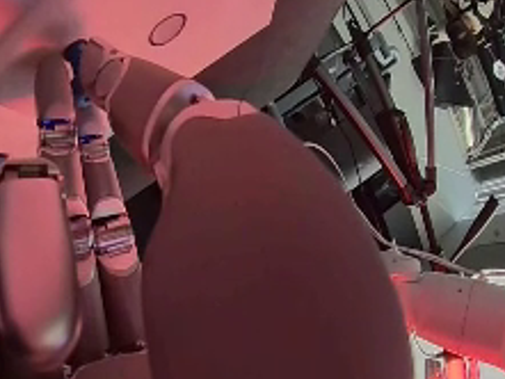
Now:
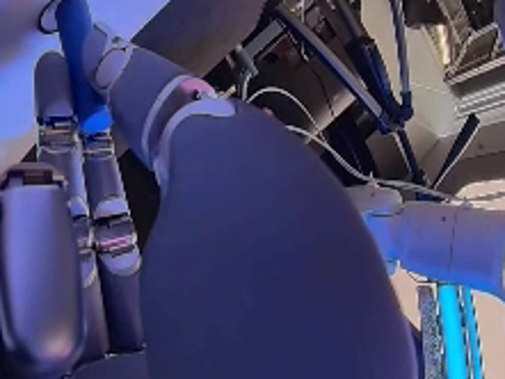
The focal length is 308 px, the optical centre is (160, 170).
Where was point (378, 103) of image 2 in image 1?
[403, 174]
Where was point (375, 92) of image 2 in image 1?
[401, 163]
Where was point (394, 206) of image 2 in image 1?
[413, 274]
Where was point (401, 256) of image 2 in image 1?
[415, 325]
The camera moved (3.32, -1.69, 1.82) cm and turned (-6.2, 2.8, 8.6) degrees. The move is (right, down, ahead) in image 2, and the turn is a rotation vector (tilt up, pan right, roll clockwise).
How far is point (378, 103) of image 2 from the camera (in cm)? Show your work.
Same point in image 1: (403, 174)
Lens distortion: too large to triangulate
Estimated depth ≈ 58.5 cm
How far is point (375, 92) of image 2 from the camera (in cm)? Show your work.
Same point in image 1: (401, 163)
Lens distortion: too large to triangulate
Estimated depth ≈ 58.7 cm
